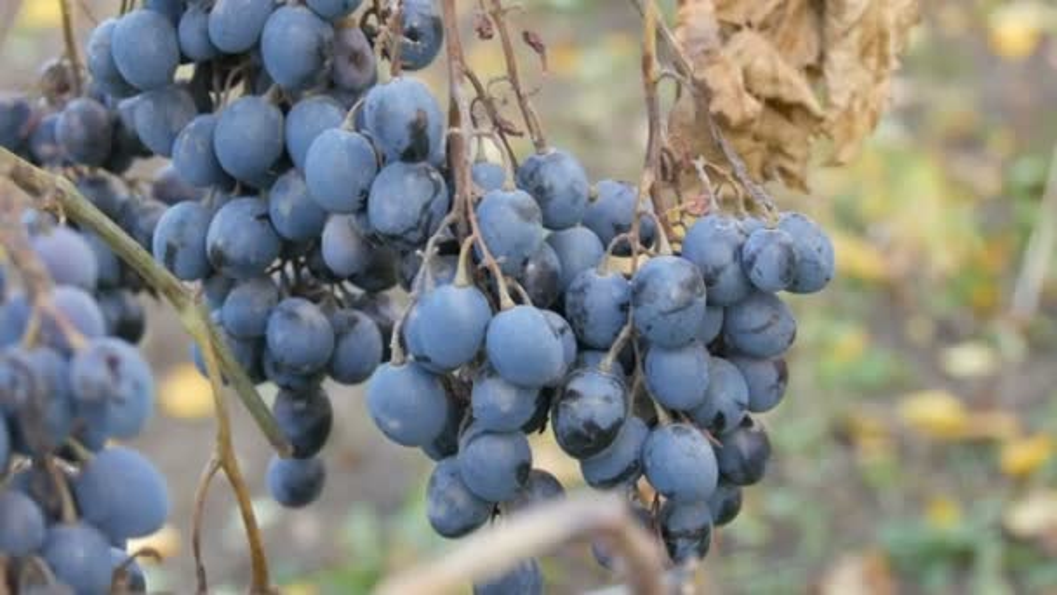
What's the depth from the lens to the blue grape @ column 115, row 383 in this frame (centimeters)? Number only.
35.9
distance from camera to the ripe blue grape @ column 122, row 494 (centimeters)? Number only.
38.2
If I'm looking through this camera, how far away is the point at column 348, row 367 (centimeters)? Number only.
48.5
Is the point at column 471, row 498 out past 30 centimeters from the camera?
Yes.
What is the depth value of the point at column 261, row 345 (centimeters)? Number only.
49.3
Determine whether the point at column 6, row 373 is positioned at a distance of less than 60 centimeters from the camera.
Yes.
